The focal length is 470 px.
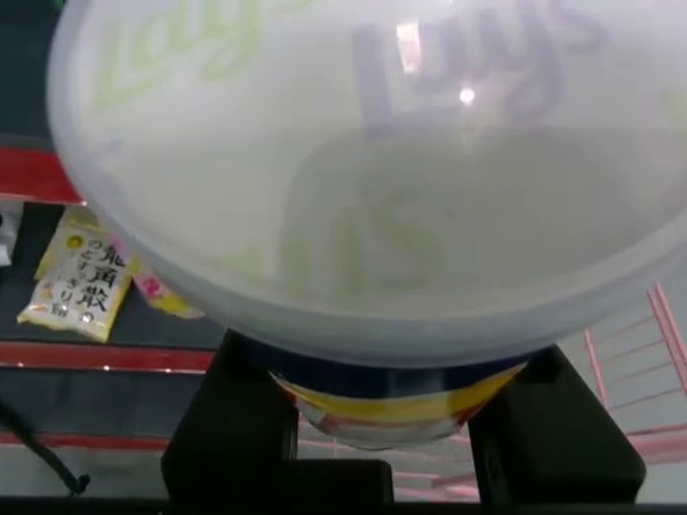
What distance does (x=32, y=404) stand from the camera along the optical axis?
0.985m

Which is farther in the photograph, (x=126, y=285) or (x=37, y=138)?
(x=126, y=285)

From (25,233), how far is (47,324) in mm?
179

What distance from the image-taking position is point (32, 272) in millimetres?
712

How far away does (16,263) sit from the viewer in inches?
28.15

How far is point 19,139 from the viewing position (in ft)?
1.063

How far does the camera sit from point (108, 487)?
1.019 meters

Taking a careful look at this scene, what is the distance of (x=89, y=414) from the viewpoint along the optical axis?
991mm

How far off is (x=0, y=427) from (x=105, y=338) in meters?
0.526

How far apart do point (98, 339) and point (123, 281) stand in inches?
3.63

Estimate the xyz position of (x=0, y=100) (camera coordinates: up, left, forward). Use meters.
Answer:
(0.116, 0.254, 0.341)

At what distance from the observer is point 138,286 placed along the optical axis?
72.3 cm

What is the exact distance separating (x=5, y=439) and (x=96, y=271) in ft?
1.814

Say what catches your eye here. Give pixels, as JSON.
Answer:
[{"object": "held can", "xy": [410, 186]}]

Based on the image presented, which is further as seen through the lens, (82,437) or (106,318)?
(82,437)

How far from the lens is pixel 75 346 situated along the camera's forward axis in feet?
2.198

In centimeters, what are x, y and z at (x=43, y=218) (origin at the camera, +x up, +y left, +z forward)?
(6.5, 49.5, 76.1)

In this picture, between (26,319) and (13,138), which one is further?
(26,319)
